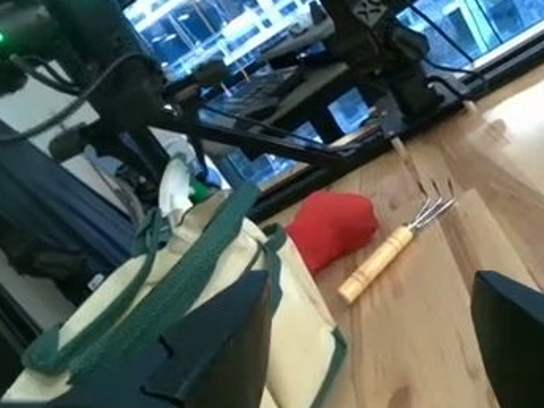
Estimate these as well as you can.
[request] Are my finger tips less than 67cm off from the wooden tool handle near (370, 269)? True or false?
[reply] true
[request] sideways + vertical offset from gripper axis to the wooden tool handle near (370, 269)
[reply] 2.3cm right, then 16.1cm down
